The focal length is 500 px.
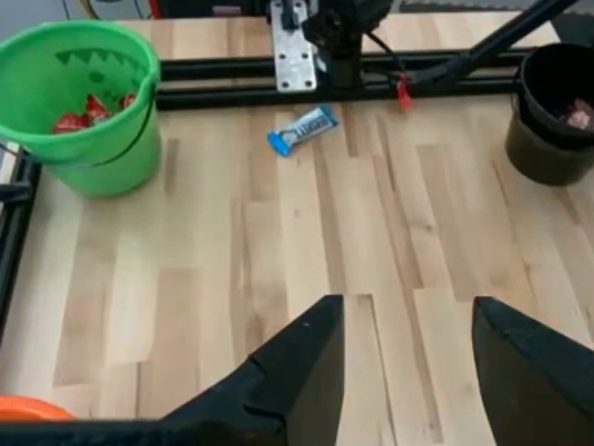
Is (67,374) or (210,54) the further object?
(210,54)

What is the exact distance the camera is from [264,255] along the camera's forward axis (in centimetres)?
54.9

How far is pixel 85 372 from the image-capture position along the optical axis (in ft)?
1.611

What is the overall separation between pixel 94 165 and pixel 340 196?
258mm

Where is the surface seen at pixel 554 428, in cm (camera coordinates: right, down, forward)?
(3.6, 2.9, 6.5)

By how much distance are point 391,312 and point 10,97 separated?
0.439m

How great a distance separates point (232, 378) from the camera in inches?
2.75

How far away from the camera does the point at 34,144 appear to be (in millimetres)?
473

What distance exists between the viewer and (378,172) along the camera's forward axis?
605mm

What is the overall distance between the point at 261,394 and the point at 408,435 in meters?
0.429

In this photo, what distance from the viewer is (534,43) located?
71.9 centimetres

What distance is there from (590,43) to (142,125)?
581 mm

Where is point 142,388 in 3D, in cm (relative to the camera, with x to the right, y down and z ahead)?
(-14.0, 15.3, 48.1)

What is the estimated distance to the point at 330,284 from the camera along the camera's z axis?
1.731 ft

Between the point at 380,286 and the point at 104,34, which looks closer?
the point at 380,286

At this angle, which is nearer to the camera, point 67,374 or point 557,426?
point 557,426

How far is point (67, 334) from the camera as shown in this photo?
51.2cm

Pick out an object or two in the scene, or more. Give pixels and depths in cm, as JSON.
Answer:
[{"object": "black frame rail", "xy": [330, 79], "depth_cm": 65.7}]
